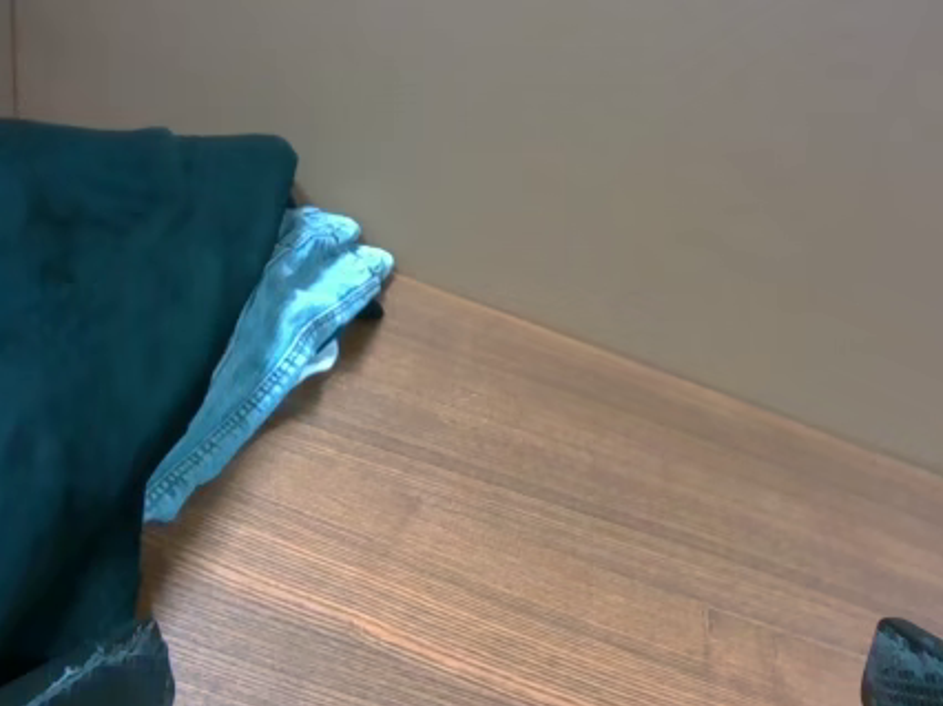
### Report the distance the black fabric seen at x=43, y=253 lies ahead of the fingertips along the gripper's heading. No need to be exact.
Around 25 cm to go.

